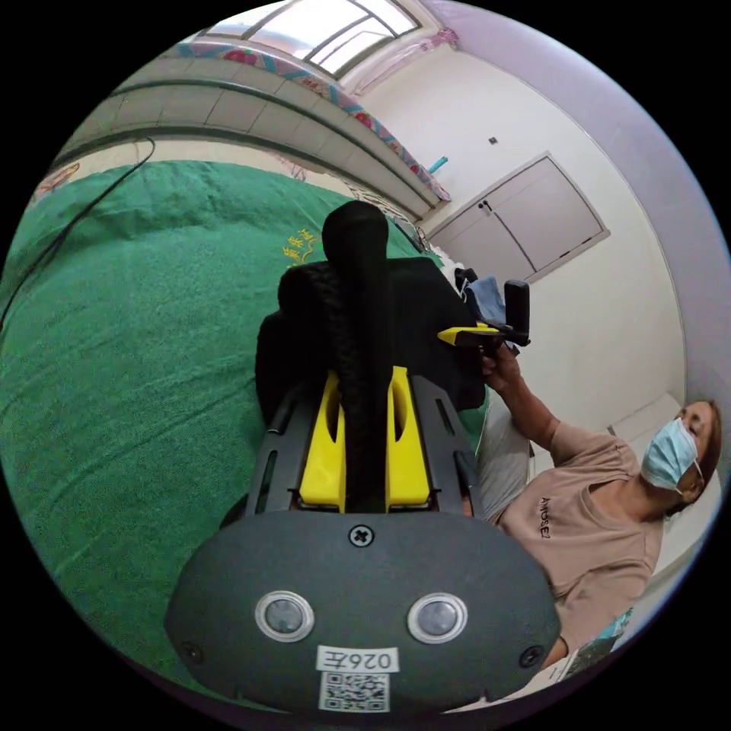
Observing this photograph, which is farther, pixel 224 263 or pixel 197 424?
pixel 224 263

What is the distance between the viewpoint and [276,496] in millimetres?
60

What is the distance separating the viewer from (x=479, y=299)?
0.818 meters

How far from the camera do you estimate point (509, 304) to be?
0.323 m

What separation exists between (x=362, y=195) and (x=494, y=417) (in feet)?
3.172

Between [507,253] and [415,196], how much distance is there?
1.204m

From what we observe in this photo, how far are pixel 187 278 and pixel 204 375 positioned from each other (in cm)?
11.9

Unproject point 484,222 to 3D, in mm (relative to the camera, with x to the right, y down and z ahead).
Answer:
(1320, -1716, 1895)

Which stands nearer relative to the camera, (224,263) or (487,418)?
(224,263)

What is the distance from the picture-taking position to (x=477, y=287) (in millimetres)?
821

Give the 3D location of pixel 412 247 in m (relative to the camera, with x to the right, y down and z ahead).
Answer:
(0.173, -0.508, 0.775)

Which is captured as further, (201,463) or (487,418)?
(487,418)

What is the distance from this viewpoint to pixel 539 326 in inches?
77.61

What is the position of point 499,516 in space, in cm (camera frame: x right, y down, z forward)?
(32.4, 35.8, 40.1)

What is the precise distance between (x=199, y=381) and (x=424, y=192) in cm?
256.3

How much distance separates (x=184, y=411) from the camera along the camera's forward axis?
13.2 cm

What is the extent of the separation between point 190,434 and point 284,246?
0.992 feet

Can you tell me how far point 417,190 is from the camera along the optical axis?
1.667 m

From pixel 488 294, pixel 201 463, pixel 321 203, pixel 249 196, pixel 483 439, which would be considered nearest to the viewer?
pixel 201 463

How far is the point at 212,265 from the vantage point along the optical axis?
7.71 inches

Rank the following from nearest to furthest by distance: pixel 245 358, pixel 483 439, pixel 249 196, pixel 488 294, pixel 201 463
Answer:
pixel 201 463 → pixel 245 358 → pixel 249 196 → pixel 483 439 → pixel 488 294

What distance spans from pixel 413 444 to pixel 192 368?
18.6 cm

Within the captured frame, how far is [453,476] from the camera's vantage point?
6.8cm
